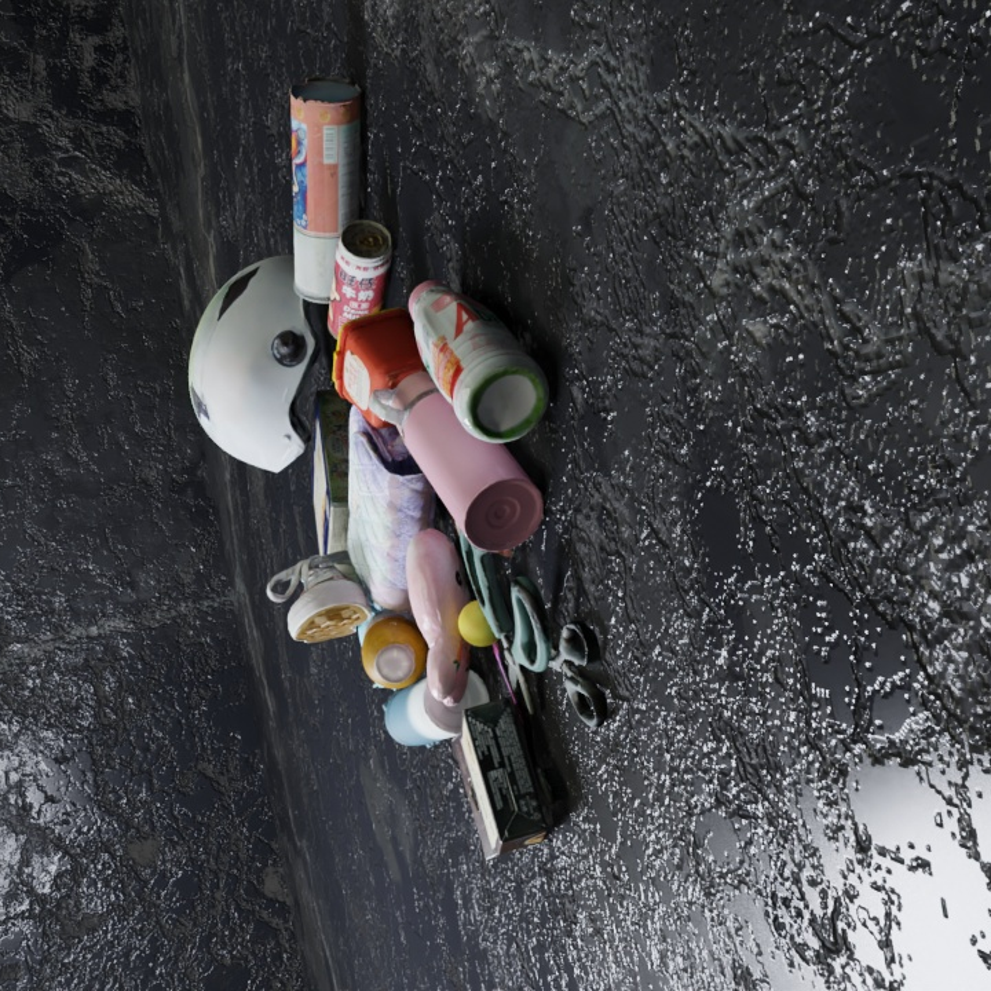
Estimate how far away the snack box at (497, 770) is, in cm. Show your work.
Edge pixels: (481, 706), (518, 848)
Actual size parallel to the image plane ≈ 12.6 cm
Size in pixels = sqrt((518 - 481)^2 + (848 - 706)^2) = 147 px
Focal length ≈ 1260 px
Distance from the camera = focal length * actual size / size in pixels = 1260 * 12.6 / 147 = 108.0 cm
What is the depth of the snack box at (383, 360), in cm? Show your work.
Edge pixels: (360, 317), (397, 425)
Actual size parallel to the image plane ≈ 10.6 cm
Size in pixels = sqrt((397 - 360)^2 + (425 - 317)^2) = 114 px
Distance from the camera = focal length * actual size / size in pixels = 1260 * 10.6 / 114 = 117.2 cm
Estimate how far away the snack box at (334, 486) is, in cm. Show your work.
Edge pixels: (333, 390), (329, 555)
Actual size parallel to the image plane ≈ 19.5 cm
Size in pixels = sqrt((333 - 329)^2 + (555 - 390)^2) = 165 px
Distance from the camera = focal length * actual size / size in pixels = 1260 * 19.5 / 165 = 148.9 cm
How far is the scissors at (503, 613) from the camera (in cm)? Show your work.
Edge pixels: (460, 535), (534, 710)
Actual size parallel to the image plane ≈ 14.9 cm
Size in pixels = sqrt((534 - 460)^2 + (710 - 535)^2) = 190 px
Distance from the camera = focal length * actual size / size in pixels = 1260 * 14.9 / 190 = 98.8 cm
